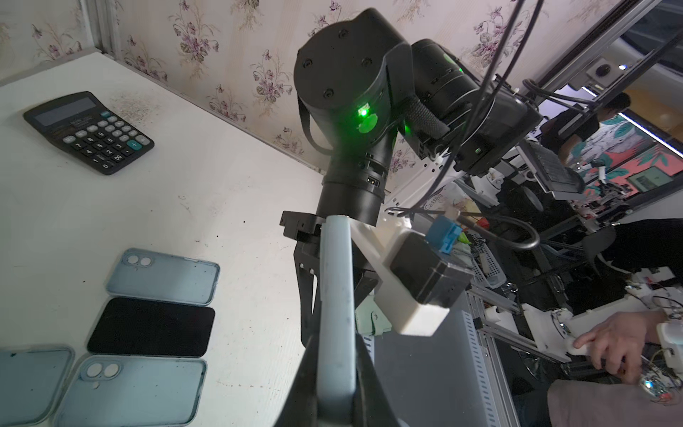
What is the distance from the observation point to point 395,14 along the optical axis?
0.56 metres

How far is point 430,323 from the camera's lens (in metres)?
0.14

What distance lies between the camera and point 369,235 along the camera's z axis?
176mm

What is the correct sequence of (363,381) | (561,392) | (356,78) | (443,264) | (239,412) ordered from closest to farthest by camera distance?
1. (363,381)
2. (443,264)
3. (356,78)
4. (239,412)
5. (561,392)

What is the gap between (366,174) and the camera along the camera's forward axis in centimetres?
20.5

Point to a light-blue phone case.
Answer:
[334, 295]

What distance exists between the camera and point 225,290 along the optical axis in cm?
44.7

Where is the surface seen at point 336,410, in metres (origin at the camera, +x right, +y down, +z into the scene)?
(0.000, 0.049, 0.063)

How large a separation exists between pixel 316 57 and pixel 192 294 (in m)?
0.42

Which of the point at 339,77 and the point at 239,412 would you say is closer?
the point at 339,77

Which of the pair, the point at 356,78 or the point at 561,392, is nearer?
the point at 356,78

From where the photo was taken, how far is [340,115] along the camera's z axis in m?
0.15

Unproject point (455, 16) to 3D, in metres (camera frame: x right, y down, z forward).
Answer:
(0.272, -0.415, 0.549)

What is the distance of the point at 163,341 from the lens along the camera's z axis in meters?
0.36

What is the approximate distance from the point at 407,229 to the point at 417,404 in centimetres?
54.2

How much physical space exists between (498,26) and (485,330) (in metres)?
0.77

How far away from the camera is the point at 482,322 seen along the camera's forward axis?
0.74 metres

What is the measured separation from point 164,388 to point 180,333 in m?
0.07
